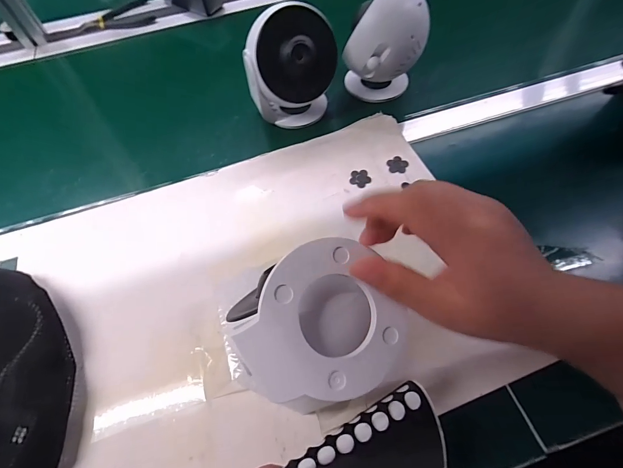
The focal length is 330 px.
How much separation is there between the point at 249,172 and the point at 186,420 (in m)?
0.285

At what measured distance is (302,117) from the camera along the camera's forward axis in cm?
48.5

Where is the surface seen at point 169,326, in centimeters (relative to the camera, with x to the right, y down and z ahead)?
(-14.3, 9.4, 32.8)

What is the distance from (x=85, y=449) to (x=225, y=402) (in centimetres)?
12.3

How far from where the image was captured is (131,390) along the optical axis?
29.5cm

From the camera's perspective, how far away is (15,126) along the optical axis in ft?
2.261

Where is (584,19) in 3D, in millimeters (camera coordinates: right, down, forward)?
(858, -674, 1081)

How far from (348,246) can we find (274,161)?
0.870 feet

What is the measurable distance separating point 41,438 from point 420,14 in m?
0.577

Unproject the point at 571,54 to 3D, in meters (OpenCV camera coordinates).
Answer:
(0.867, -0.598, 1.143)

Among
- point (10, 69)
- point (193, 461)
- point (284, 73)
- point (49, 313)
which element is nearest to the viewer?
point (193, 461)

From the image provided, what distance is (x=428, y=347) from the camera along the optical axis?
0.976 ft

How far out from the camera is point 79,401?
291 millimetres

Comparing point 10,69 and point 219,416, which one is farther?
point 10,69

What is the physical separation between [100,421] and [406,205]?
0.315m

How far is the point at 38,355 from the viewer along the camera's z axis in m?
0.291

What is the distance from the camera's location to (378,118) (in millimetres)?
457

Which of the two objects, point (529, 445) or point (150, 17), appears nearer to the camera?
point (529, 445)

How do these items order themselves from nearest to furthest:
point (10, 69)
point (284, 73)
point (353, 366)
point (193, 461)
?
point (353, 366) → point (193, 461) → point (284, 73) → point (10, 69)

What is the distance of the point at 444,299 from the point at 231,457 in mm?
226

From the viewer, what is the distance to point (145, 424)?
0.278 metres

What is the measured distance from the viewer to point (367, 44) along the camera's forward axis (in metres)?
0.425
